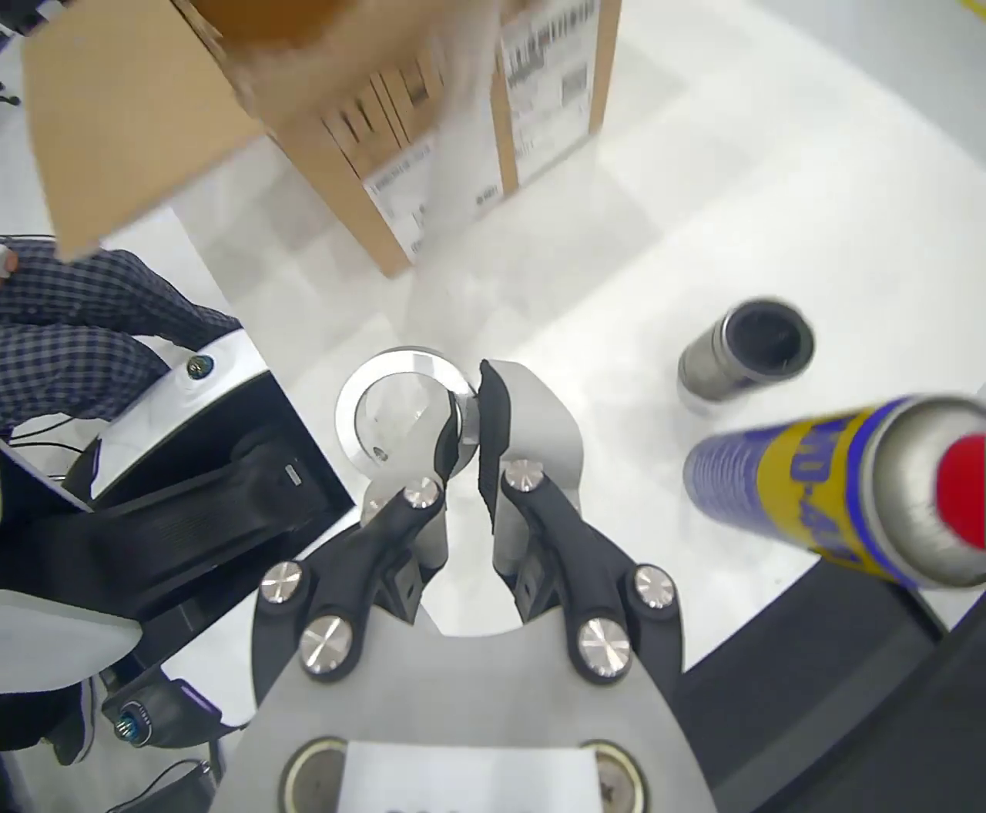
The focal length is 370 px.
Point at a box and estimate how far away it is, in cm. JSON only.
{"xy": [139, 97], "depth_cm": 18.4}
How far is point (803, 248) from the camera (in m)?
0.273
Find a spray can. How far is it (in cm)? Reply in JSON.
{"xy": [843, 506], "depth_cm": 11.4}
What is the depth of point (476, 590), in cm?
27.3
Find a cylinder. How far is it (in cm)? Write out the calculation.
Position in the image: (761, 342)
Edge pixels: (730, 309), (757, 388)
Size in pixels = √((757 - 730)² + (388 - 309)²) = 83 px
True size ≈ 4.7 cm
Depth = focal length · true size / size in pixels = 370 · 4.7 / 83 = 21.0 cm
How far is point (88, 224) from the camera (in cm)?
16.6
